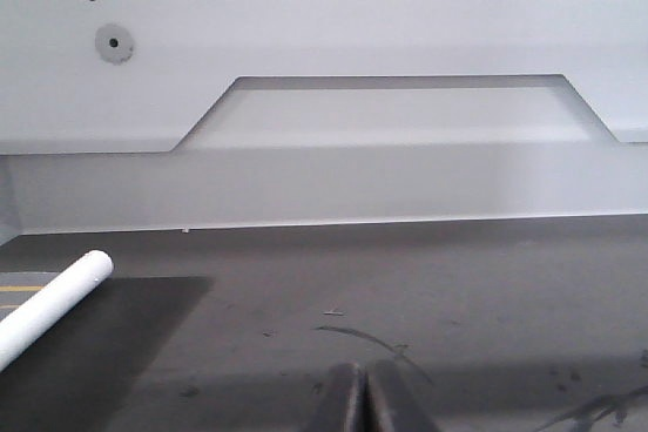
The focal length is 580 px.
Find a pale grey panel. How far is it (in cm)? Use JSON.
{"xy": [352, 40], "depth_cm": 88.9}
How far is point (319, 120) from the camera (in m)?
0.94
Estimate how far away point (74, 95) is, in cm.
87.9
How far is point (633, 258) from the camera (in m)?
0.80
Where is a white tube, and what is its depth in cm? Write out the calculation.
Location: (53, 298)
Opposite edges: (36, 293), (59, 318)
Span in pixels = √((59 - 36)² + (318 - 293)²) = 34 px
Real span ≈ 3.4 cm
Distance from the camera = focal length · real span / span in pixels = 580 · 3.4 / 34 = 58.0 cm
